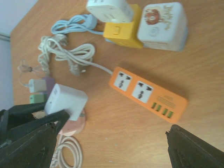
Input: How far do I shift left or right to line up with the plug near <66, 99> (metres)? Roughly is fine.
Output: 0.07 m to the left.
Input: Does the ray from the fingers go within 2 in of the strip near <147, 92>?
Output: No.
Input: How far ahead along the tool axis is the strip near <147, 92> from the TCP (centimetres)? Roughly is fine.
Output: Roughly 16 cm.
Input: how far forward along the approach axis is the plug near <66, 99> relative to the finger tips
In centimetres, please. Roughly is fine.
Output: Roughly 10 cm.
